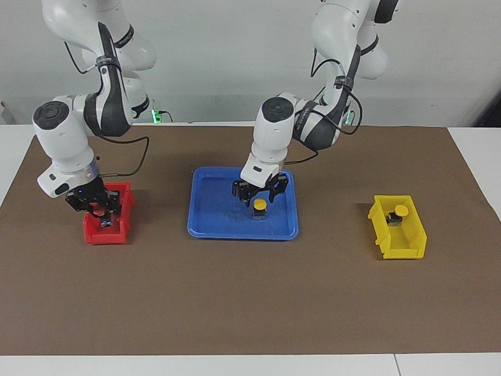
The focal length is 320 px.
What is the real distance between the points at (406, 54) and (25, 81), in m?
2.075
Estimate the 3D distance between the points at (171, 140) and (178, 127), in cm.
6.9
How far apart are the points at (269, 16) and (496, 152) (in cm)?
111.4
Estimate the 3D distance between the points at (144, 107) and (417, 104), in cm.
169.0
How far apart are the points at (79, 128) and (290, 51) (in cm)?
133.0
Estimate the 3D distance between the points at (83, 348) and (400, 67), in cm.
194.8
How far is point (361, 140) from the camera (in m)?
1.207
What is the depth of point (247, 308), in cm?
84.9
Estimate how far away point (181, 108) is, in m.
1.954
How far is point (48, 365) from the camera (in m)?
0.763
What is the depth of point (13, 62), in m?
1.672
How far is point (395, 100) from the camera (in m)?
1.963
